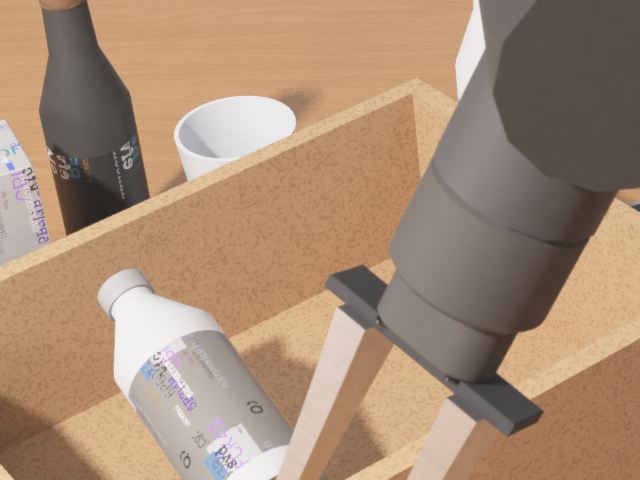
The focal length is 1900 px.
The estimated depth of the bottle located at [192, 386] from the camera is 1.0 m.
The camera sees point [162, 76] at a depth of 1.5 m.
Point [360, 99] has a depth from the camera of 1.5 m.
The camera's distance to point [15, 260] comes out to 1.1 m.
With point [242, 111] set to zero depth, point [150, 55] sits at 0.3 m.
From the lens, point [625, 345] is about 1.0 m away.
The z-distance from the camera to point [407, 465] is 0.9 m.
A string stretched from point [360, 99] to the bottle located at [192, 386] would measure 0.5 m.
